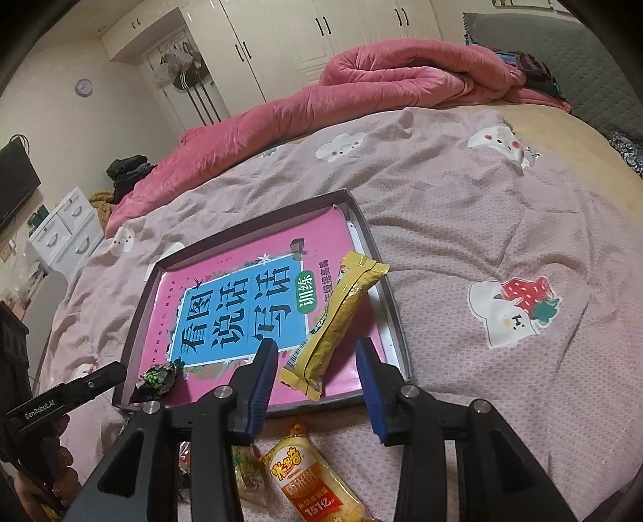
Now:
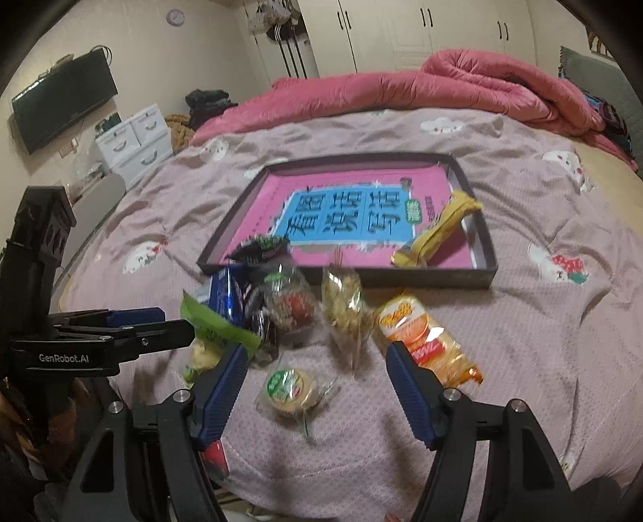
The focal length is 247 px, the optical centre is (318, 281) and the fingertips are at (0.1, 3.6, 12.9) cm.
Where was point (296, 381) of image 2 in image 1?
out of view
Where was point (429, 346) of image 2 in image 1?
[324, 502]
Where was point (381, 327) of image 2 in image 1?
[272, 478]
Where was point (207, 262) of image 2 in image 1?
[120, 403]
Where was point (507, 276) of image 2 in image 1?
[437, 362]
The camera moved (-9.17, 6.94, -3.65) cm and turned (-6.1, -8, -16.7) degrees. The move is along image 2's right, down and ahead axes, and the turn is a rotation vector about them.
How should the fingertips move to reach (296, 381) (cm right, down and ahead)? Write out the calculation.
In image 1: out of view, so can't triangulate
Depth by eye ≈ 16.1 cm
Right of the camera ≈ -1.6 cm
Down from the camera ≈ 7.0 cm
From the fingertips = (right, down, depth) - fingertips = (-1.6, 7.0, 16.1) - (0.1, 3.6, 12.9) = (-1.7, 3.4, 3.2) cm
Is that point where the fingertips would close? no
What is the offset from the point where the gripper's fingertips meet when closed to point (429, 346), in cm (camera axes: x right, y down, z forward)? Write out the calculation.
In image 1: (324, 502)
Lens distortion: too large to triangulate
Depth by eye ≈ 14.9 cm
Right of the camera ≈ 7.4 cm
Down from the camera ≈ 4.4 cm
From the fingertips = (right, down, depth) - fingertips = (7.4, 4.4, 14.9) - (0.1, 3.6, 12.9) = (7.3, 0.8, 2.0) cm
Is that point where the fingertips would close? no
